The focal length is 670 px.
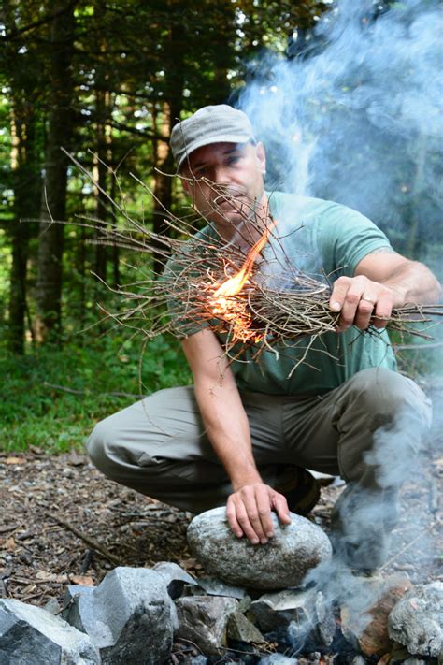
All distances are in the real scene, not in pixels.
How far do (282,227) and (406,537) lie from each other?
1741 millimetres

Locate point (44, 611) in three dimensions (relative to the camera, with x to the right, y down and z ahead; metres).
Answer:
(-0.61, 0.96, 2.31)

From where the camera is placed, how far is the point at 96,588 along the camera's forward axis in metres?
2.45

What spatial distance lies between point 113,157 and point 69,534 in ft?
23.7

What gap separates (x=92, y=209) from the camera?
12.6m

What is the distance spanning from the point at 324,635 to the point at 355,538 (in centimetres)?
63

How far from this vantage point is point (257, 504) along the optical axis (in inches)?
108

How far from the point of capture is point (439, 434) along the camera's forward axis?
15.7ft

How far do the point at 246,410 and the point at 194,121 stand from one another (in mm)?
1447

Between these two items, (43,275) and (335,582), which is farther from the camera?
(43,275)

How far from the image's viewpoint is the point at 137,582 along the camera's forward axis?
2.41 metres

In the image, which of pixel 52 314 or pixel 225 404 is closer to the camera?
pixel 225 404

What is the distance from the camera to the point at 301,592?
2.72 m

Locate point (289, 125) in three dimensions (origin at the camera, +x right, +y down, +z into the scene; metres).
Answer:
(0.44, -1.33, 4.32)

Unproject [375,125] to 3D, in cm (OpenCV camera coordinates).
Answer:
(129, -173, 562)

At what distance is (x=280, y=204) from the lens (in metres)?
3.28

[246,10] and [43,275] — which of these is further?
[43,275]

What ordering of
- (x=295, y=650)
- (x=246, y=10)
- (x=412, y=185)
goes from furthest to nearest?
(x=246, y=10) → (x=412, y=185) → (x=295, y=650)

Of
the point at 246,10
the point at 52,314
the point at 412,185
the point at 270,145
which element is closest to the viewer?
the point at 270,145

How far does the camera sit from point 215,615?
8.27 feet

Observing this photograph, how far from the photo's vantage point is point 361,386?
2.97 m

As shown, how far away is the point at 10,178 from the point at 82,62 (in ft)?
7.32

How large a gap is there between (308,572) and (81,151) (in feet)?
24.1
